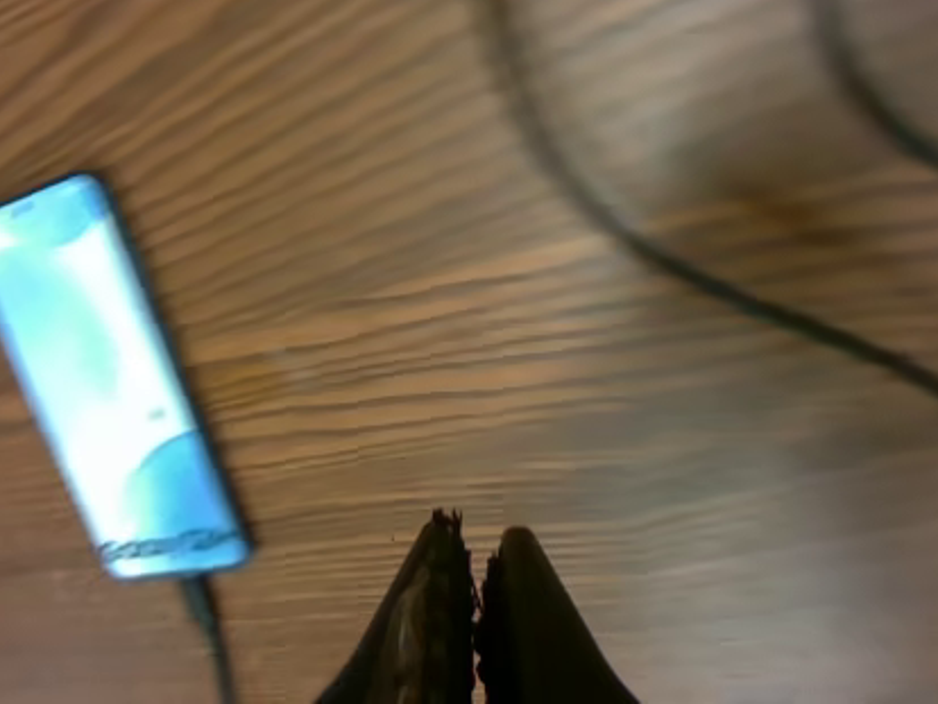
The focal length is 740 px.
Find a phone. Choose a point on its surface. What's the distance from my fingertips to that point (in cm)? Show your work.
Where the fingertips would meet: pixel (494, 563), depth: about 9.5 cm
Phone: pixel (41, 247), depth: about 26.7 cm
Ahead = object depth - fingertip depth = 26.7 - 9.5 = 17.2 cm
Right of the fingertips: about -16.6 cm
Down from the fingertips: about -5.2 cm
Straight-line distance = sqrt(ahead^2 + right^2 + down^2) = sqrt(17.2^2 + (-16.6)^2 + (-5.2)^2) = 24.5 cm
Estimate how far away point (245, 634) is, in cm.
30.1
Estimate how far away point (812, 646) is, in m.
0.227
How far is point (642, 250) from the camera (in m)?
0.211
